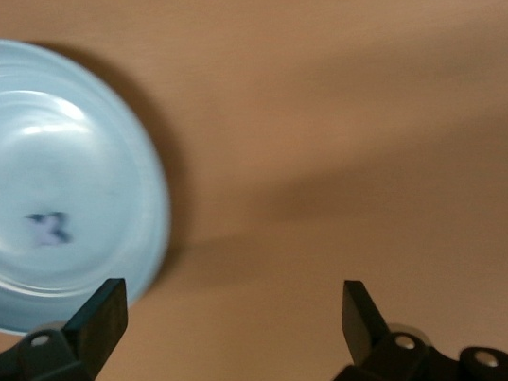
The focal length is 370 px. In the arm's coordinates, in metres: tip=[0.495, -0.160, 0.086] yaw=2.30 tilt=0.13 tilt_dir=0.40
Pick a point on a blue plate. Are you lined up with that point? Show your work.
Blue plate: pixel (60, 195)
Where the gripper would land: (248, 223)
Error right in the picture ≈ -0.129 m
Error up in the picture ≈ 0.022 m
Picture right, in the arm's axes = (cos(yaw), sin(yaw)) = (cos(2.30), sin(2.30)) = (-0.666, 0.746)
Picture up, in the arm's axes = (-sin(yaw), cos(yaw)) = (-0.746, -0.666)
Move = error right * picture right + error up * picture up = -0.129 * (-0.666, 0.746) + 0.022 * (-0.746, -0.666) = (0.070, -0.111) m
Target = tip + move = (0.495, -0.160) + (0.070, -0.111) = (0.565, -0.271) m
Distance to move = sqrt(0.070^2 + (-0.111)^2) = 0.131 m
Lined up (within 0.02 m)? 0.131 >= 0.02, so no
